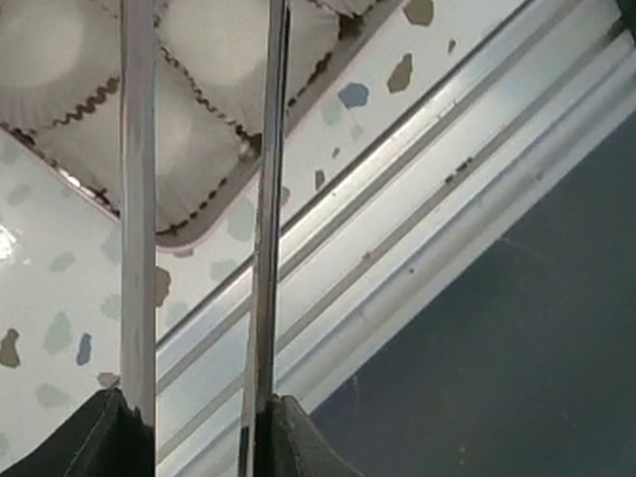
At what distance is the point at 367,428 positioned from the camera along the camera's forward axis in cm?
41.1

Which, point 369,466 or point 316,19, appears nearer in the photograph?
point 316,19

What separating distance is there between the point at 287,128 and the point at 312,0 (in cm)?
5.2

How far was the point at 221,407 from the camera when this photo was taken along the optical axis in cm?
37.2

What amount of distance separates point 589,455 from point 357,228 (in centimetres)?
23.7

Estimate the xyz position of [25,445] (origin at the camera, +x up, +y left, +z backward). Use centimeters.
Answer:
(-9.9, 14.0, -33.7)

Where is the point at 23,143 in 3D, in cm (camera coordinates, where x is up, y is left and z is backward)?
(3.6, 11.0, -27.0)

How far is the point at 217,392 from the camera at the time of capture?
14.54 inches

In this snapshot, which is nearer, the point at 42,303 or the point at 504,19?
the point at 42,303

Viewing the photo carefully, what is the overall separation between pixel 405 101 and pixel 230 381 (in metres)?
0.16

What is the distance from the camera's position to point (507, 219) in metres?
0.41

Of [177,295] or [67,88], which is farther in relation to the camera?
[177,295]

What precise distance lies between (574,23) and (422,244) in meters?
0.14

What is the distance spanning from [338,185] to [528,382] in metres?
0.18

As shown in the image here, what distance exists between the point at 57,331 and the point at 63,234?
0.153 feet

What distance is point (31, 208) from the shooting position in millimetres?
309

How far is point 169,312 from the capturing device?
34.8 centimetres

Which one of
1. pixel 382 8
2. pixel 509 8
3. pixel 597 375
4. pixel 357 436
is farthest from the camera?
pixel 597 375

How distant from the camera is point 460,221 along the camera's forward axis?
1.310 ft

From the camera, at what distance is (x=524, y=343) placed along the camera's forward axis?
43.8cm

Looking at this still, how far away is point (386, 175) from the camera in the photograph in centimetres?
37.6

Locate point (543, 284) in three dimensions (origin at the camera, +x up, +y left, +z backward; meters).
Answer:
(-0.026, -0.126, -0.431)

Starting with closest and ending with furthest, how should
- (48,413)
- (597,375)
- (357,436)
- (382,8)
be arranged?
(382,8), (48,413), (357,436), (597,375)
